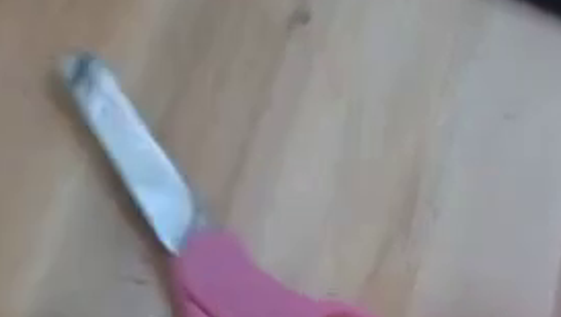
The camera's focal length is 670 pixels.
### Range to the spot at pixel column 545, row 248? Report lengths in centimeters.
20.0

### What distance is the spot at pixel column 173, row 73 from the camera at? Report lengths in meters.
0.160

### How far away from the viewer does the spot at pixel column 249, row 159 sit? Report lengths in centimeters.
16.4

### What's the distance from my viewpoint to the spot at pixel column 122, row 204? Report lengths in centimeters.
14.6

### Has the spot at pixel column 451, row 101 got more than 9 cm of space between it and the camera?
yep

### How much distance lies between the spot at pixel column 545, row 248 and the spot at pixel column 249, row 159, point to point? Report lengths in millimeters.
91

